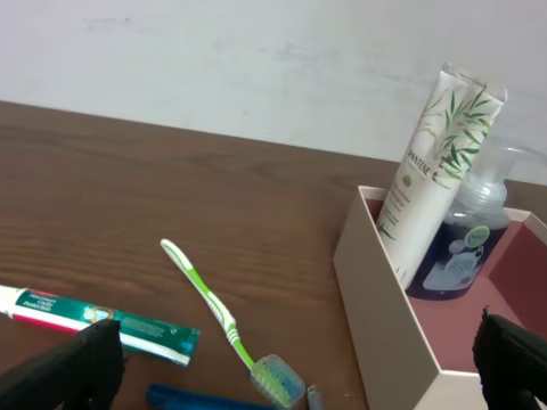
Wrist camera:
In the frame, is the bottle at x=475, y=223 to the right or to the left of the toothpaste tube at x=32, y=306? right
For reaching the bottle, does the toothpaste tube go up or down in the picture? up
